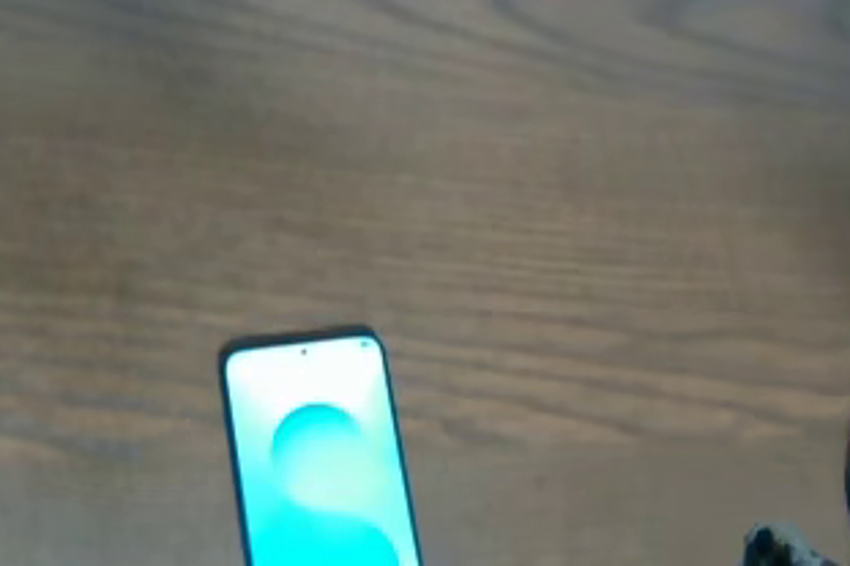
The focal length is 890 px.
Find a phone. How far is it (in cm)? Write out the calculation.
Location: (321, 468)
Edges: (244, 540), (411, 512)
Size in the image = √((411 - 244)² + (540 - 512)²) = 169 px
Physical size ≈ 7.3 cm
Depth = focal length · physical size / size in the image = 890 · 7.3 / 169 = 38.4 cm
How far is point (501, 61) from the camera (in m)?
0.476
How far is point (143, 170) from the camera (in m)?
0.403
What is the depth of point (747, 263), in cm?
48.6
